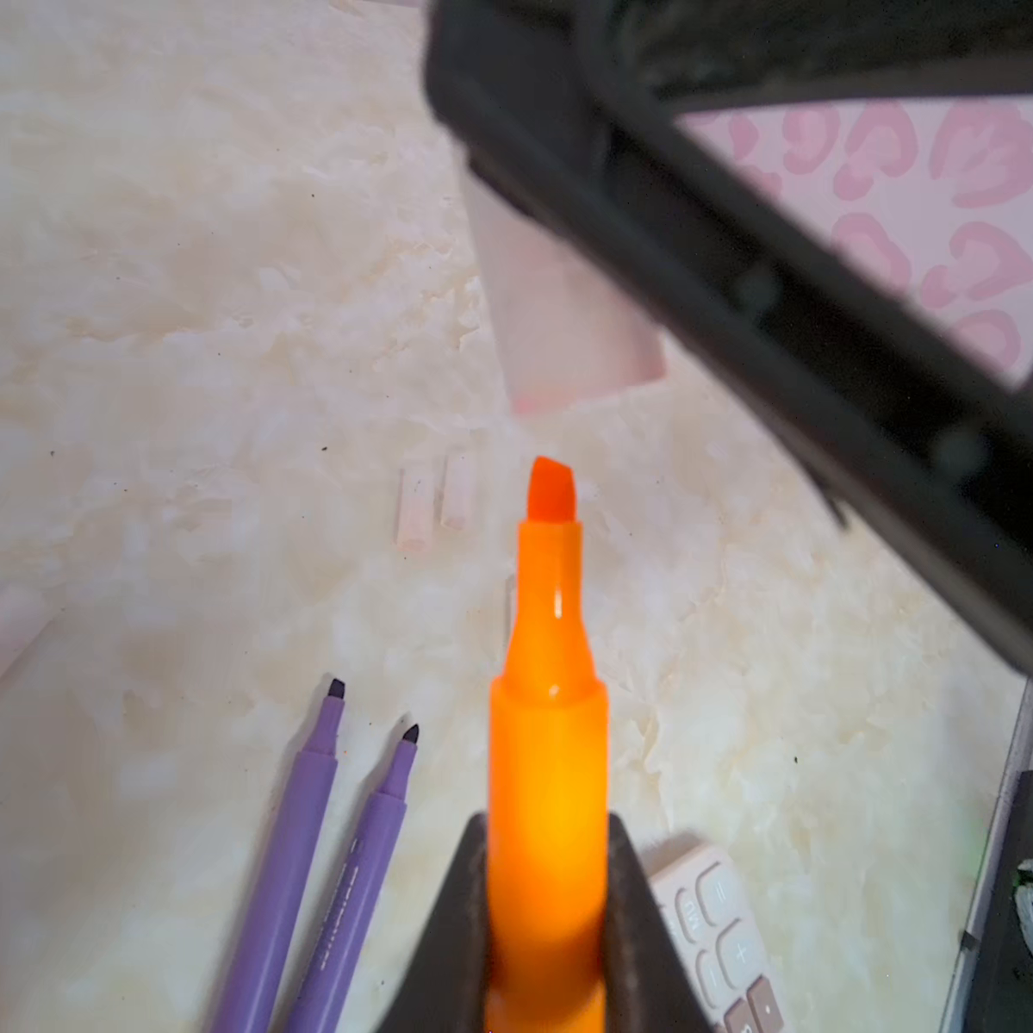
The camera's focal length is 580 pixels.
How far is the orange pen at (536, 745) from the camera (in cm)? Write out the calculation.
Actual span ≈ 1.5 cm
Endpoints: (490, 745), (607, 746)
Span in pixels = √((607 - 490)² + (746 - 745)²) = 117 px
Distance from the camera = focal length · actual span / span in pixels = 580 · 1.5 / 117 = 7.4 cm
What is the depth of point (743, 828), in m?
0.29
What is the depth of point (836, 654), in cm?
38.0
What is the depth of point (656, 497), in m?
0.36
